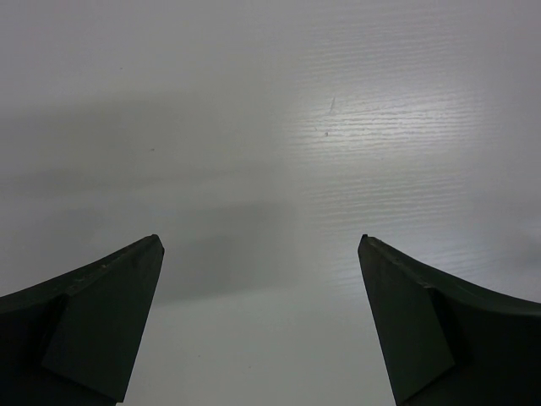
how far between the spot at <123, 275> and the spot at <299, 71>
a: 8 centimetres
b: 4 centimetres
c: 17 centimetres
c: 17 centimetres
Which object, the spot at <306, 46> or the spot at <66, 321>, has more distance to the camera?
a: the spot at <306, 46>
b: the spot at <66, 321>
a: the spot at <306, 46>
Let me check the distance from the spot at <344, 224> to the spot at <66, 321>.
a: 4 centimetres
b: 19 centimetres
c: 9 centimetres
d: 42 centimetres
b: 19 centimetres
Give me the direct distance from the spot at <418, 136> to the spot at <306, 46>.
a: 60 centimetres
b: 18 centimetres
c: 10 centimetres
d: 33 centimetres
c: 10 centimetres
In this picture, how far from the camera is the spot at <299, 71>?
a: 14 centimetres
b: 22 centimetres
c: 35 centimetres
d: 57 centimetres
b: 22 centimetres
